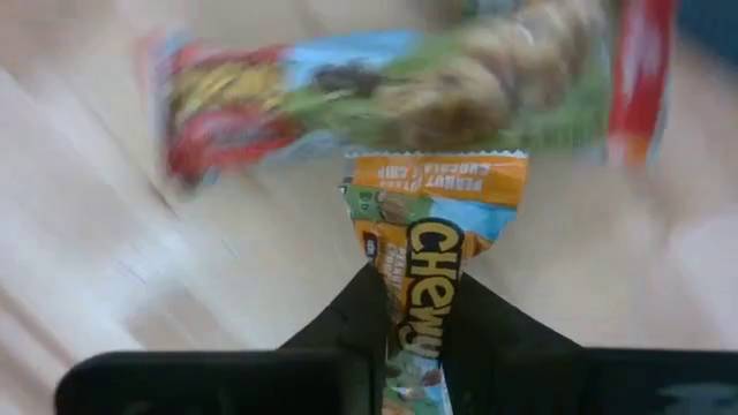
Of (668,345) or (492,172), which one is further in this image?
(668,345)

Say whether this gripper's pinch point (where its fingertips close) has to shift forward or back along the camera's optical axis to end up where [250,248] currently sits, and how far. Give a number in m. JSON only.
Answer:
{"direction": "forward", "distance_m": 0.019}

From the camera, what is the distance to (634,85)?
0.307ft

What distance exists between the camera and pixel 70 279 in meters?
0.146

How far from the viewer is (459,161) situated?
0.268 feet

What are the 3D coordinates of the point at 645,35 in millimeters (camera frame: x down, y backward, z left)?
(-42, -90, -66)

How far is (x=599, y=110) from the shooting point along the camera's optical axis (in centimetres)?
9.7

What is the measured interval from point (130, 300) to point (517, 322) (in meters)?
0.143

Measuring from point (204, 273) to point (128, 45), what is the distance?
0.077 metres

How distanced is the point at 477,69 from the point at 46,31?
12.8 cm

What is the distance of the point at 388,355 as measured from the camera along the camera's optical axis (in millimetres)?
89

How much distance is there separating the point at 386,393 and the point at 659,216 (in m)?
0.089

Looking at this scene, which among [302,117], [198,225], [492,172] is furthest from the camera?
[198,225]

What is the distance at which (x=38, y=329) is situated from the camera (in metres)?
0.158

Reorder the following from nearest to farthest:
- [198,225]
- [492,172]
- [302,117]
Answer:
[492,172]
[302,117]
[198,225]

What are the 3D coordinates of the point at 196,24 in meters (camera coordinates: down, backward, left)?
(-0.053, -0.105, 0.049)

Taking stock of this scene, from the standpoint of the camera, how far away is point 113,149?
4.85 inches

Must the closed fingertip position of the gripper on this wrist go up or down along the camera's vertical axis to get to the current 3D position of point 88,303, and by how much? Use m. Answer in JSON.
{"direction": "down", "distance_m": 0.019}

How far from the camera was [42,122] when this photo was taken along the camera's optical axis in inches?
4.88

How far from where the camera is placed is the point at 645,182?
101mm

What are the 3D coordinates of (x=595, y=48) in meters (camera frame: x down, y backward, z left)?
(-0.040, -0.092, -0.056)

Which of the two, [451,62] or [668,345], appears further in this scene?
[668,345]

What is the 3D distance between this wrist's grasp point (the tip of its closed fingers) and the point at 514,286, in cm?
3.6

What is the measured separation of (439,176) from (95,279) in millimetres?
141

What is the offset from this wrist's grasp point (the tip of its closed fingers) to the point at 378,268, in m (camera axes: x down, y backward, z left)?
(-0.005, 0.022, 0.009)

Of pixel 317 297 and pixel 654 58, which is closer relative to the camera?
pixel 654 58
